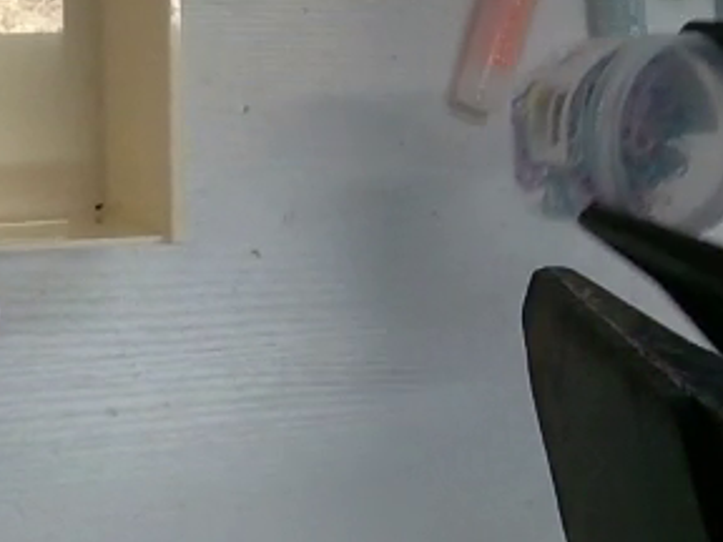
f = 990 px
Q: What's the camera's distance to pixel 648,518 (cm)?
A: About 10.3 cm from the camera.
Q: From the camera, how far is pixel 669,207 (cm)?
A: Estimated at 29.0 cm.
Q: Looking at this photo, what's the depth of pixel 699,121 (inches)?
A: Pixel 699,121 sits about 11.3 in away.
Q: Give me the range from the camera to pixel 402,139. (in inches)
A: I'd estimate 15.9 in.
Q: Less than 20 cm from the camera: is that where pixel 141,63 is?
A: no
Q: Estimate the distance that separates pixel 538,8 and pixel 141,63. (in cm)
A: I get 19.6 cm.
